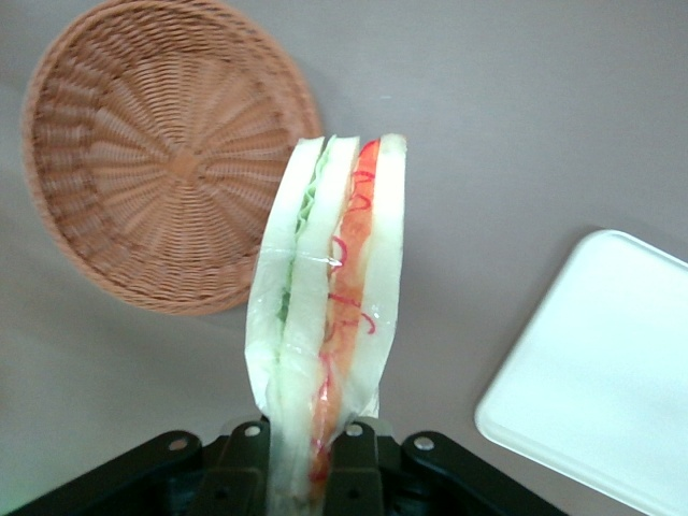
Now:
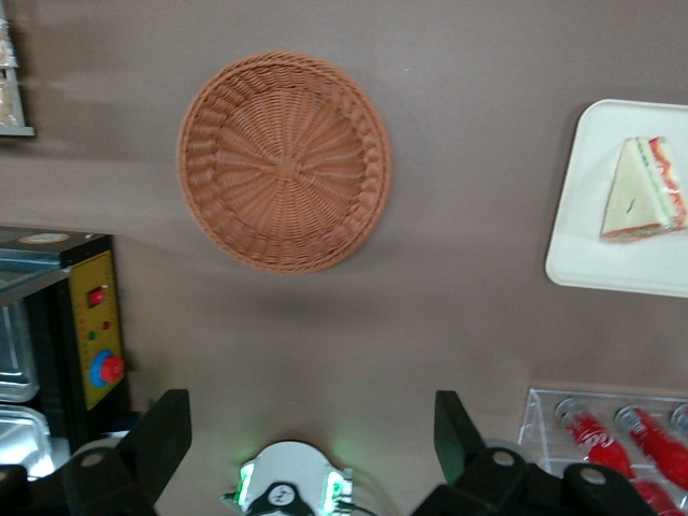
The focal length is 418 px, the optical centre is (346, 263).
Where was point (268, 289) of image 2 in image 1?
[116, 311]
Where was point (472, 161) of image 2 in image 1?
[430, 246]
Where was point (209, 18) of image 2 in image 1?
out of view
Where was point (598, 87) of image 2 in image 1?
[616, 212]
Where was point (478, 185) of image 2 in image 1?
[428, 278]
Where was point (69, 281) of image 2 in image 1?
out of view
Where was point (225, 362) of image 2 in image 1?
[31, 383]
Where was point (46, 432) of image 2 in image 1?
out of view
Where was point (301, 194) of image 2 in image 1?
[195, 205]
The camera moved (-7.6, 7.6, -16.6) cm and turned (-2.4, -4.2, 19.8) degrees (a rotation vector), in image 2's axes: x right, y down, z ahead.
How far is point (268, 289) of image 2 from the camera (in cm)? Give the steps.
In image 1: (116, 311)
Lens distortion: small
Corrected for the turn = (116, 311) rotated by (2.4, 4.2, -19.8) degrees = (181, 359)
Shift in x = 181 − 268 = -87 px
Pixels from centre = 181 − 346 = -165 px
Depth = (focal length × move right − pixels from centre × move ahead) / shift = (418 × (-7.6) − (-165) × (-16.6)) / (-87) = (-3176.8 − 2739) / (-87) = -5915.8 / (-87) = 68.0 cm
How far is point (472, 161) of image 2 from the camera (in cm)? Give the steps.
In image 1: (430, 246)
Lens distortion: small
Corrected for the turn = (430, 246) rotated by (2.4, 4.2, -19.8) degrees = (448, 195)
Shift in y = 195 − 161 = 34 px
Pixels from centre = 195 − 263 = -68 px
Depth = (focal length × move down − pixels from centre × move ahead) / shift = (418 × 7.6 − (-68) × (-16.6)) / 34 = (3176.8 − 1128.8) / 34 = 2048 / 34 = 60.2 cm
